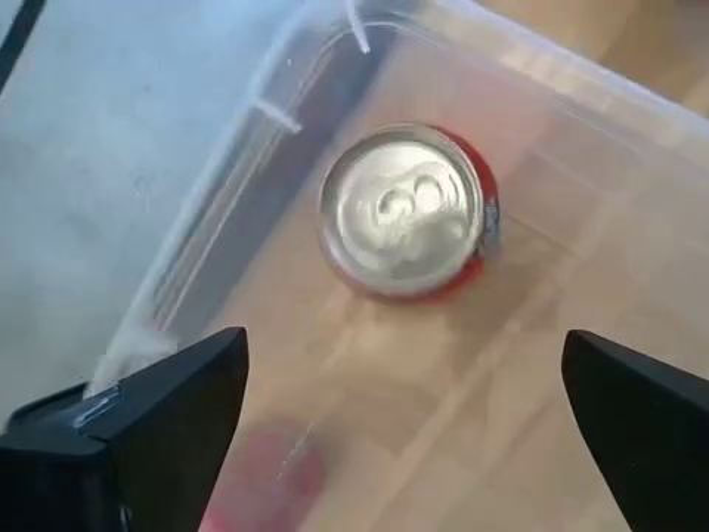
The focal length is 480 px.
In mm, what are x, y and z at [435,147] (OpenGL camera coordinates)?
(26, 38, -156)

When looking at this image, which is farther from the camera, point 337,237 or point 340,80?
point 340,80

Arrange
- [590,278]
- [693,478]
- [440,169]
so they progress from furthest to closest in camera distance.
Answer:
[590,278] > [440,169] > [693,478]

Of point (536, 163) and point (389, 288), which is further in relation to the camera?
point (536, 163)

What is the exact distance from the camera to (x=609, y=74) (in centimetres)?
25.7

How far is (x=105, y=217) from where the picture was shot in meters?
1.266

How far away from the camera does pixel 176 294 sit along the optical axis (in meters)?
0.314

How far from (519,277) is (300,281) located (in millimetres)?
129

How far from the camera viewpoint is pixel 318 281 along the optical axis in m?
0.294

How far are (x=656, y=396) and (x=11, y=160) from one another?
1648 mm

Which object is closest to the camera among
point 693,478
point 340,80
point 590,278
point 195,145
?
point 693,478

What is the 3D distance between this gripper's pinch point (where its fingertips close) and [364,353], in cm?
18.2

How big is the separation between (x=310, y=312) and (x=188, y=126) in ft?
3.479

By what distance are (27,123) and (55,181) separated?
0.188m

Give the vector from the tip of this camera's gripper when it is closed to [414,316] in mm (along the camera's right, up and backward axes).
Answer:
(27, -10, -172)

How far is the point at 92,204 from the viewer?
1274 mm

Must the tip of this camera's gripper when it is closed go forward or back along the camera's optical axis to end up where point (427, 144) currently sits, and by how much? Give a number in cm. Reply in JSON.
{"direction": "forward", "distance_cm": 4.7}

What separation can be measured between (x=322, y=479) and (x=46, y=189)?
1356 mm

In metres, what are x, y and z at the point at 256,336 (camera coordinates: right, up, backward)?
(-0.063, -0.045, -0.303)

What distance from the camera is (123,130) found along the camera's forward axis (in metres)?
1.248

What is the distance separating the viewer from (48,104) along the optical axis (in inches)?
51.07

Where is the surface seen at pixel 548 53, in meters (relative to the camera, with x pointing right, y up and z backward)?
(0.107, 0.116, -0.264)

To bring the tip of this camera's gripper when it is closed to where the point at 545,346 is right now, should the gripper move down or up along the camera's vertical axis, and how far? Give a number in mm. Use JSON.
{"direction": "down", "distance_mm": 25}

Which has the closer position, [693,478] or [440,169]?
[693,478]

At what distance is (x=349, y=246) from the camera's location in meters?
0.158

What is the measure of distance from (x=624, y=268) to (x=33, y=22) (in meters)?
1.618

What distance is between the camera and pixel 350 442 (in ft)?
0.956
